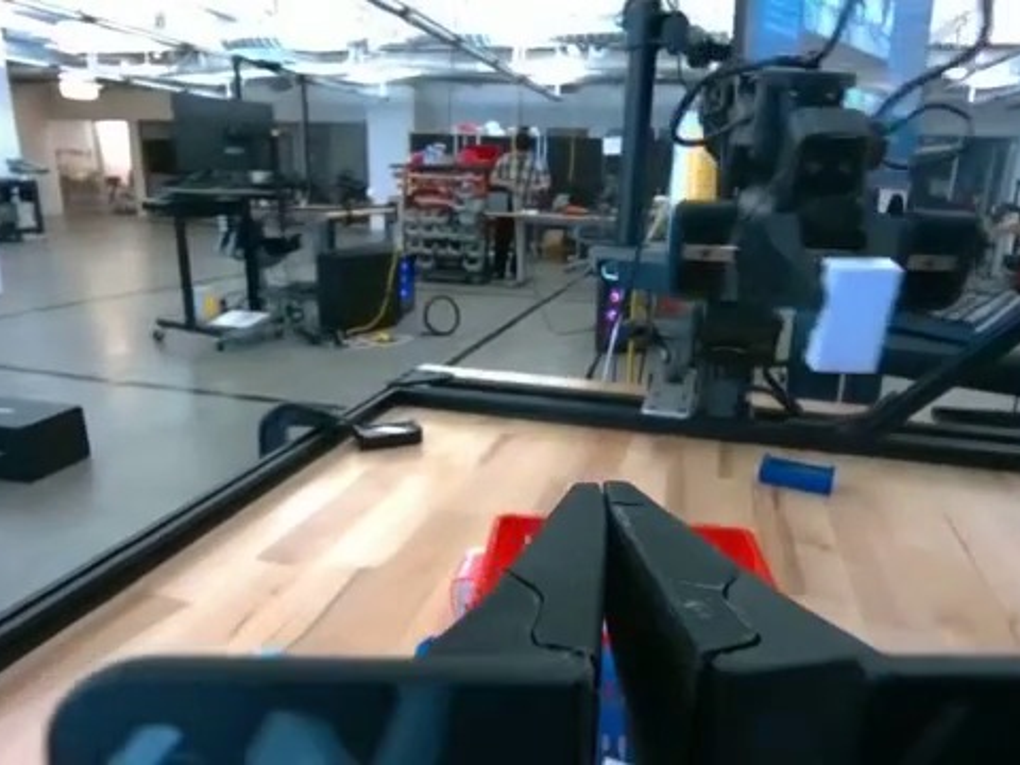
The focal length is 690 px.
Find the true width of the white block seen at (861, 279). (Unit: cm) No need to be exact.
4 centimetres.
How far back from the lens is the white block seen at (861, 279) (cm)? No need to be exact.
36 centimetres.
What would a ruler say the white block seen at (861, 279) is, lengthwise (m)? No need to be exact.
0.06 metres.
